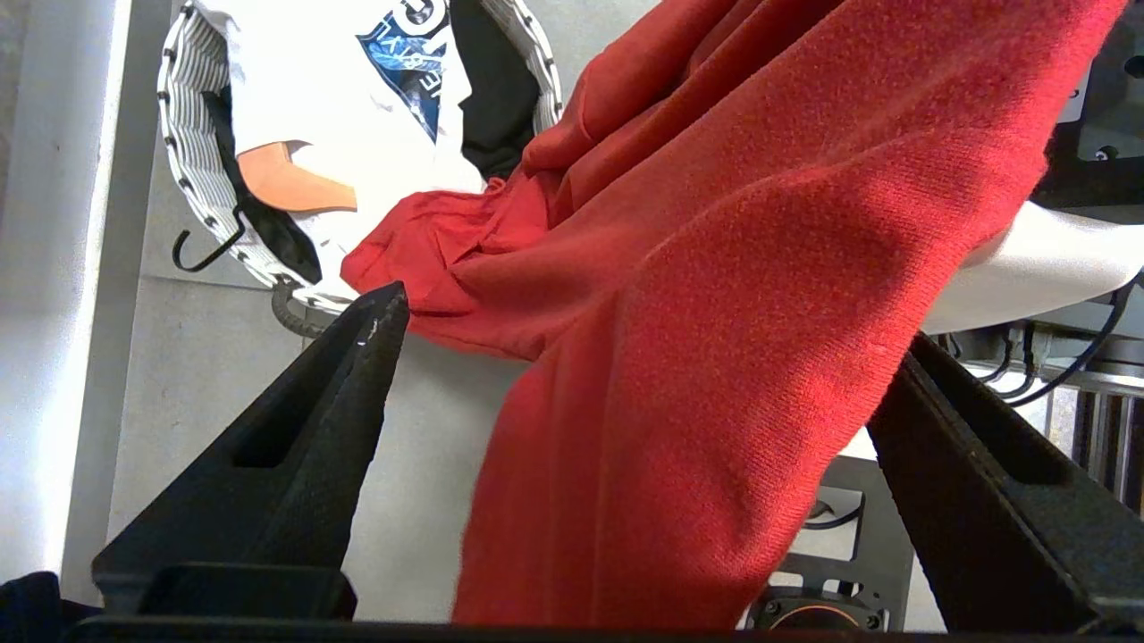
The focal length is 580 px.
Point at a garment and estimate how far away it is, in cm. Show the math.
Position in the image: (498, 108)
Opposite edges: (472, 89), (537, 84)
Apparent size = sqrt((537 - 472)**2 + (89 - 84)**2) = 65 px
True size ~ 6.7 cm
Depth = focal length * true size / apparent size = 580 * 6.7 / 65 = 59.8 cm
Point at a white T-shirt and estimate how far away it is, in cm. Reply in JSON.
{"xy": [351, 87], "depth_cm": 54.7}
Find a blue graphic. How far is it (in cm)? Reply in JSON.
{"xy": [411, 68], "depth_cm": 54.4}
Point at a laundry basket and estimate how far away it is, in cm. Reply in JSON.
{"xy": [192, 68], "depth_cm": 54.5}
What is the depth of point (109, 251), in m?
0.785
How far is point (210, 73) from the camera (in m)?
0.561
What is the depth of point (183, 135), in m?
0.544
